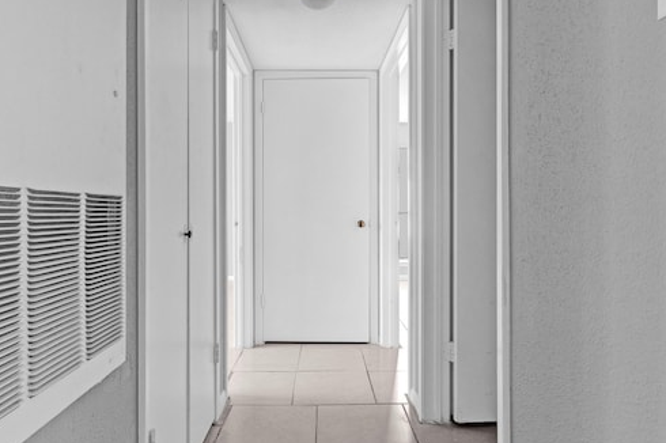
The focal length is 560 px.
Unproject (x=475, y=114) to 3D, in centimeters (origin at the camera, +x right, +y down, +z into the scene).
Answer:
(64, -48, 253)

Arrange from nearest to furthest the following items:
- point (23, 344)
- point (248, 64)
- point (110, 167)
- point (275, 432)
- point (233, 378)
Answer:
1. point (23, 344)
2. point (110, 167)
3. point (275, 432)
4. point (233, 378)
5. point (248, 64)

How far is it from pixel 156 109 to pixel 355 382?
2.15 m

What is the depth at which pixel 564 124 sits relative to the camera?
4.22 feet

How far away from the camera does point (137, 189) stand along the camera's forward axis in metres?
1.52

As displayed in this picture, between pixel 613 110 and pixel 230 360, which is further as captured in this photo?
pixel 230 360

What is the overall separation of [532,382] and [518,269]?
29cm

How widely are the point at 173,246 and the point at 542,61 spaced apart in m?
1.23

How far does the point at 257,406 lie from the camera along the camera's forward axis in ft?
9.27

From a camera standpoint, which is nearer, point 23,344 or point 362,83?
point 23,344

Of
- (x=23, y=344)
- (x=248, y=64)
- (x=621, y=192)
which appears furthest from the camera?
(x=248, y=64)

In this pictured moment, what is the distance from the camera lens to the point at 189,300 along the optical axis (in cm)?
208

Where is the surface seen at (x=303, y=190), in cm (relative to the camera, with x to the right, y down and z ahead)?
(-22, -23, 425)

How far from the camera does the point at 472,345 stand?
8.41 ft

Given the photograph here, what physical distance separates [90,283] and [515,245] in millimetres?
1063

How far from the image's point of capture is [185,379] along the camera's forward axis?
2.02 meters

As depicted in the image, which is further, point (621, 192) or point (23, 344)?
point (621, 192)

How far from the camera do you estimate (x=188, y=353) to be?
2.06m

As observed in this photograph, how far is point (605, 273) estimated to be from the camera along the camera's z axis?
112 cm

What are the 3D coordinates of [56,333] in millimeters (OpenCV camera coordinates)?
(-513, 208, 1021)

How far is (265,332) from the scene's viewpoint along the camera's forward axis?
423 cm

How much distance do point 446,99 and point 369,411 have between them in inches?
61.4

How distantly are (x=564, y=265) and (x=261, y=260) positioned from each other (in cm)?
313
